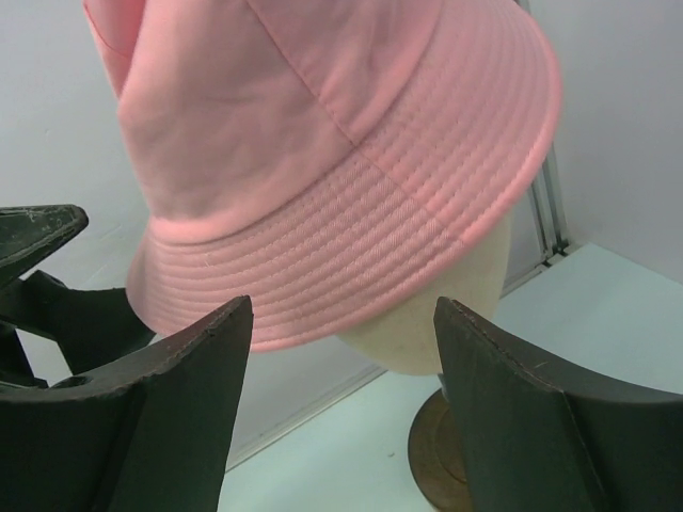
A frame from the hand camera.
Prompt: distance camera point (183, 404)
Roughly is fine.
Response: About 9 cm.

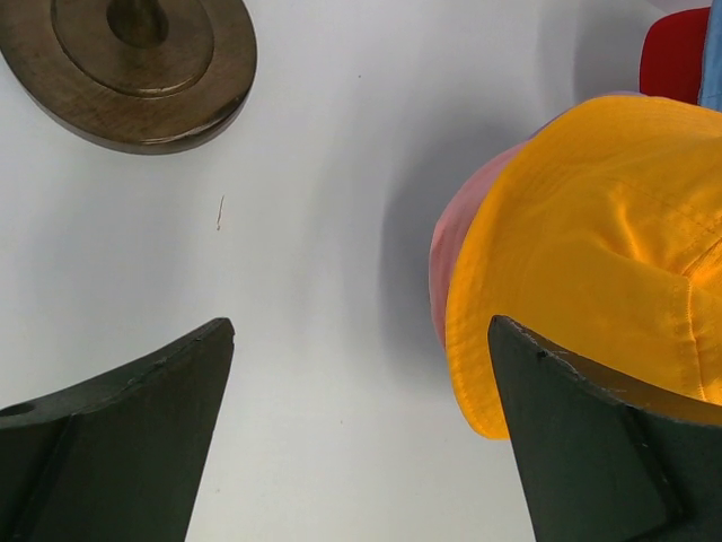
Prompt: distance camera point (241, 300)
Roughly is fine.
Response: About 32 cm.

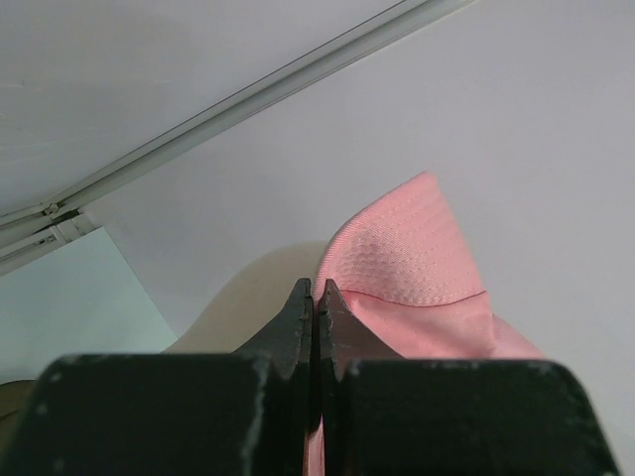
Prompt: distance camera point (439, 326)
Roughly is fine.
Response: About 18 cm.

